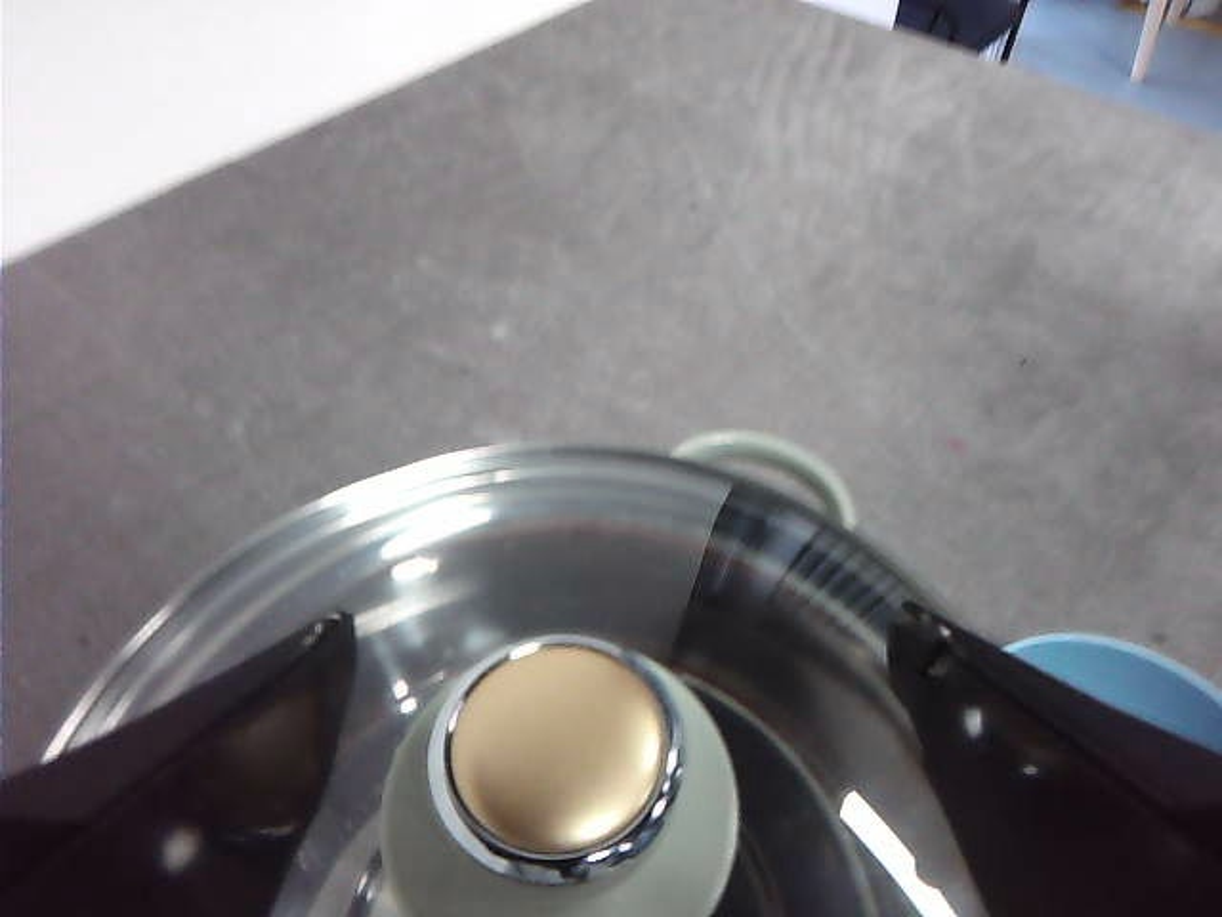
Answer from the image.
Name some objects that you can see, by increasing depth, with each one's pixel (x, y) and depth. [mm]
1. silver metal pot lid: [772, 612]; 259 mm
2. blue cup: [1156, 688]; 321 mm

